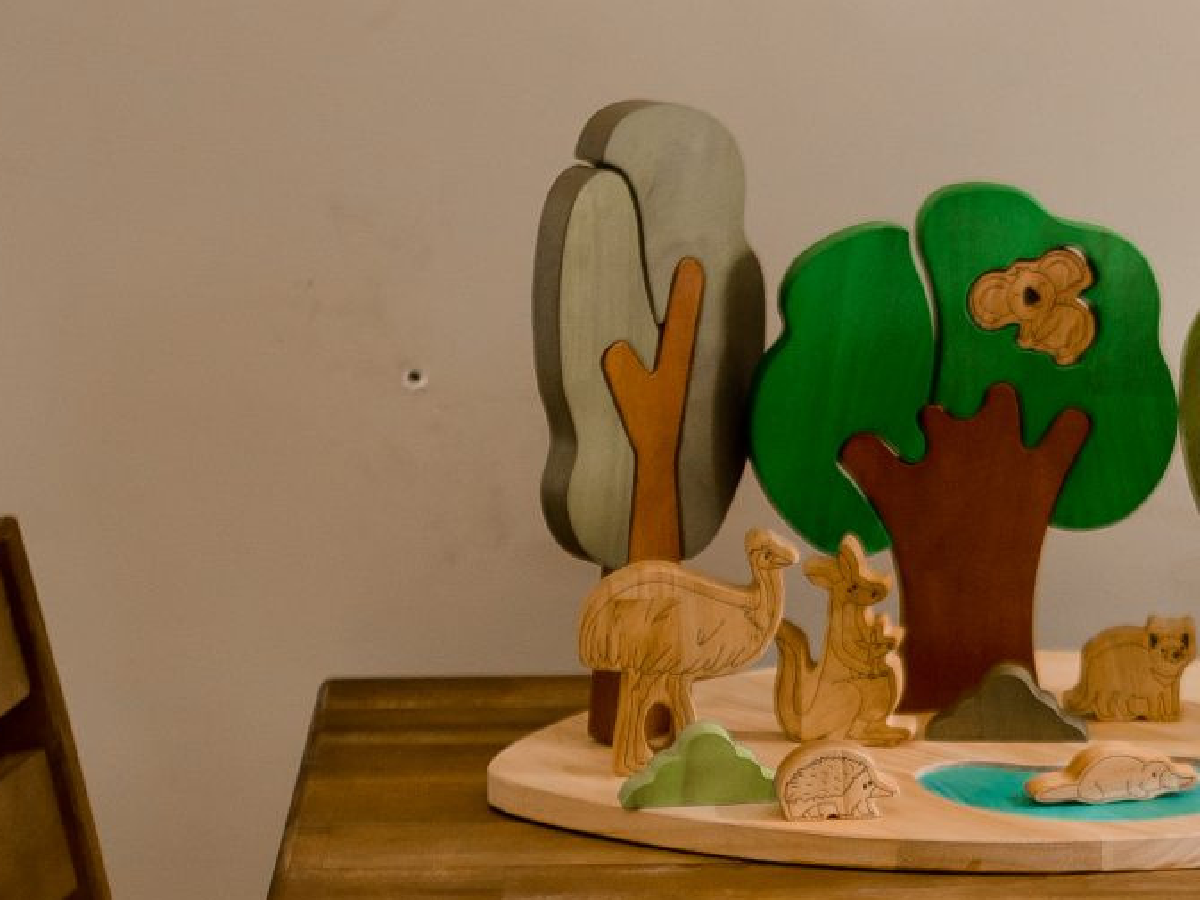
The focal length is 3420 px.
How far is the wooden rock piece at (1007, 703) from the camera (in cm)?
181.2
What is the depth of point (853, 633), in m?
1.75
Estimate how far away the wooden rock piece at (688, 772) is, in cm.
172.6
